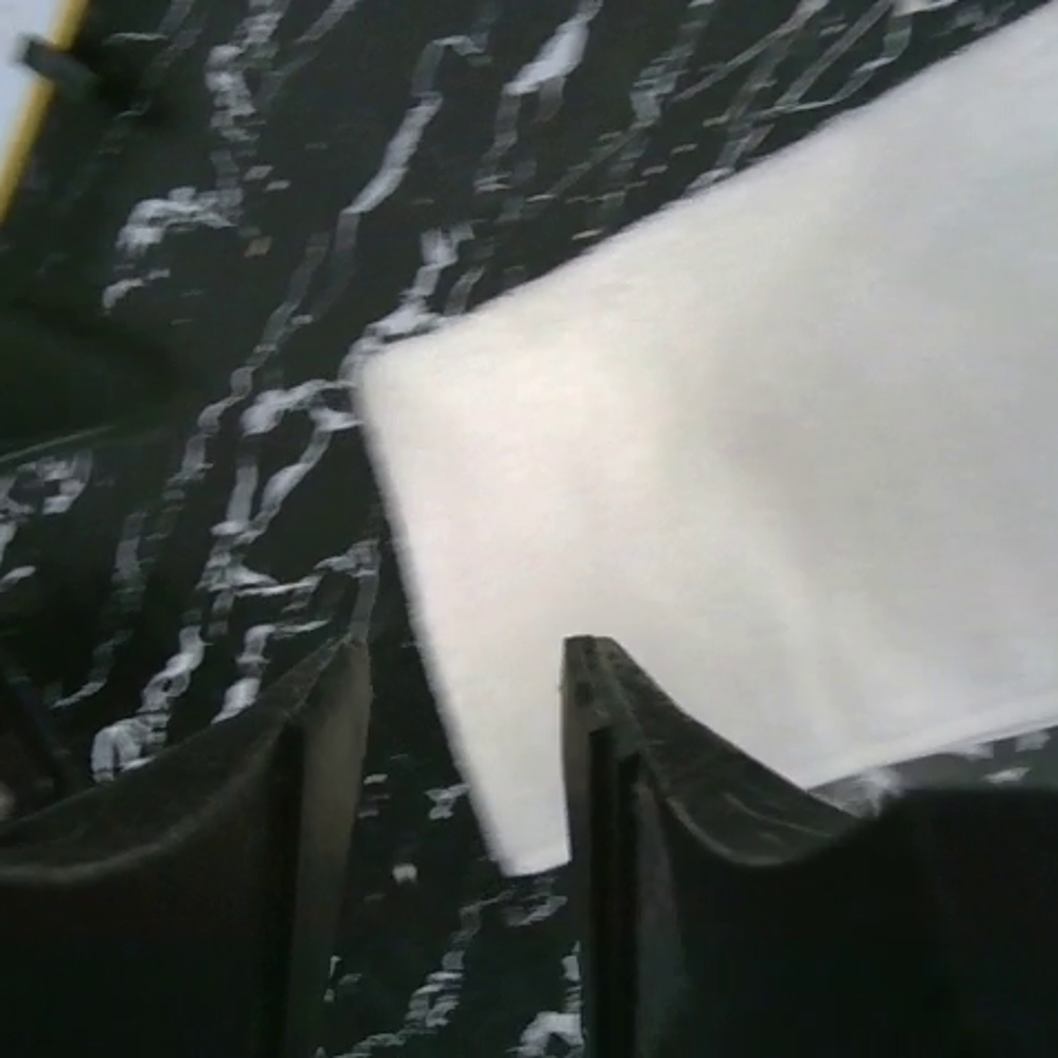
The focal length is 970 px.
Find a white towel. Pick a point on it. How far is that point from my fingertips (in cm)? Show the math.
Where the fingertips would meet: pixel (462, 653), depth: about 14.9 cm
White towel: pixel (954, 438), depth: about 24.8 cm
Forward = object depth - fingertip depth = 24.8 - 14.9 = 9.9 cm
Right of the fingertips: about 12.2 cm
Down from the fingertips: about -4.4 cm
Distance = sqrt(forward^2 + right^2 + down^2) = sqrt(9.9^2 + 12.2^2 + (-4.4)^2) = 16.3 cm
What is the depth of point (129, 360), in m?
0.173
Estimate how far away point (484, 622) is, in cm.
32.2
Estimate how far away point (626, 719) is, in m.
0.103
